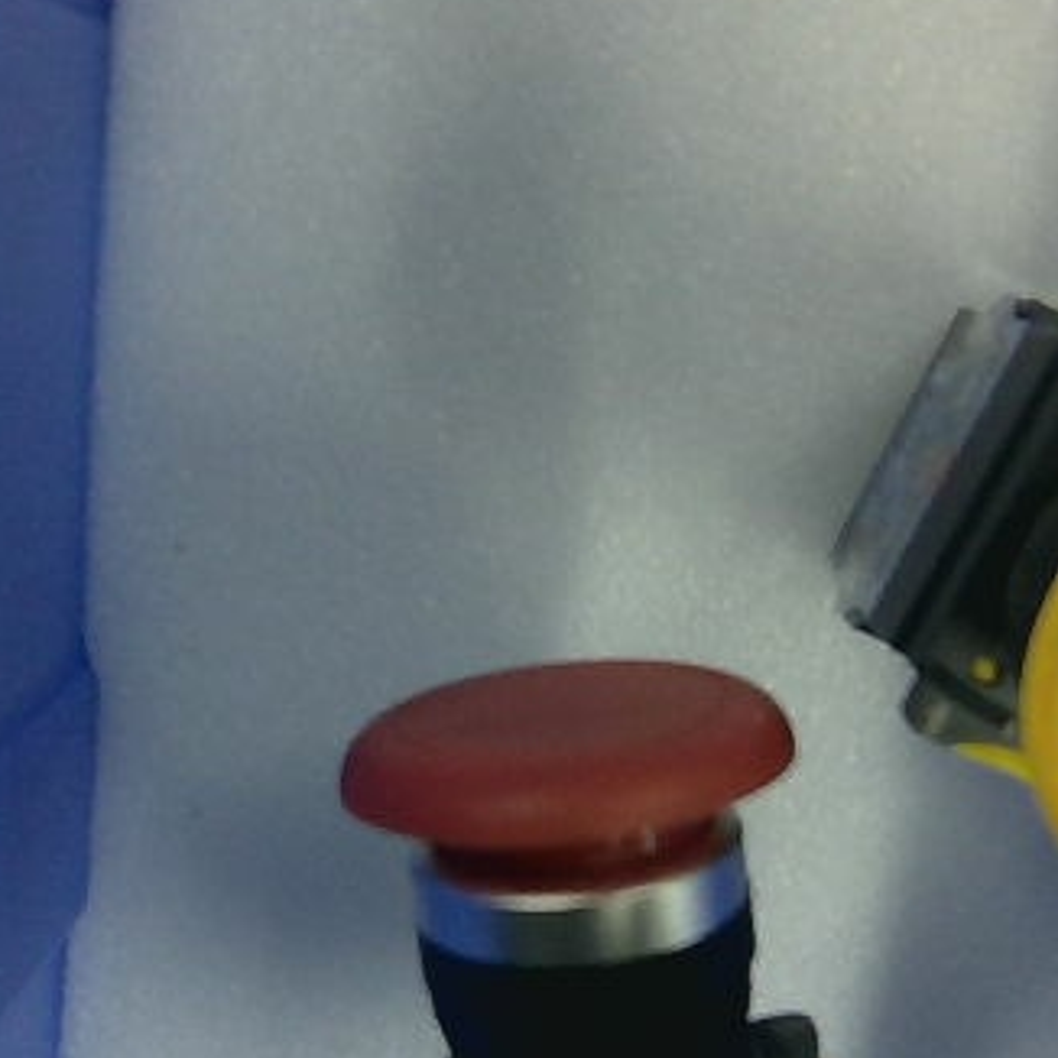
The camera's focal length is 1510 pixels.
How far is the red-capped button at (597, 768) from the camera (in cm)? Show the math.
Real size ~ 4.0 cm
Endpoints: (341, 787), (791, 755)
Apparent size = sqrt((791 - 341)**2 + (787 - 755)**2) = 451 px
Depth = focal length * real size / apparent size = 1510 * 4.0 / 451 = 13.4 cm
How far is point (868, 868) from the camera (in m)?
0.18
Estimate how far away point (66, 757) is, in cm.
17.4
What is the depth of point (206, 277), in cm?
16.7
